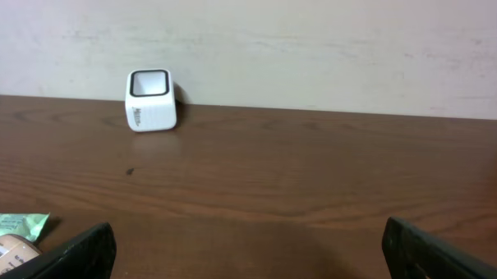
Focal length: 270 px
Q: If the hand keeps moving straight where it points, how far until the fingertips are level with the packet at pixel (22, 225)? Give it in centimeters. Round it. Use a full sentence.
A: Looking down the gripper's axis, the fingertips are behind the packet at pixel (22, 225) by 14 centimeters.
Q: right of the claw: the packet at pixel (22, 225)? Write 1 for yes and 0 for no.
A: 0
